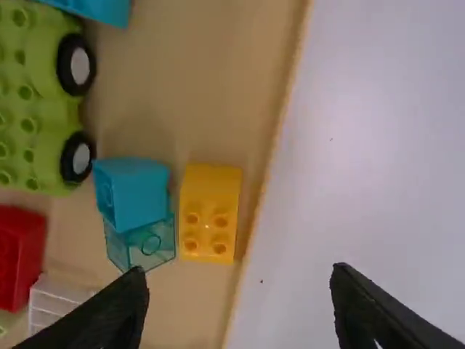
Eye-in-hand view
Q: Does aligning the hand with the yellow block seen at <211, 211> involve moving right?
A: no
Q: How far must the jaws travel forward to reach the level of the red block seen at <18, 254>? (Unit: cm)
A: 6.5 centimetres
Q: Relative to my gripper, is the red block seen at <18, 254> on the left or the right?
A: left
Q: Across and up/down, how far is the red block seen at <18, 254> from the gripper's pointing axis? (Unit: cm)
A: 13.7 centimetres to the left, then 4.7 centimetres down
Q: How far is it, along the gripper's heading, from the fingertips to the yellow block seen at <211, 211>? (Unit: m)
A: 0.061 metres
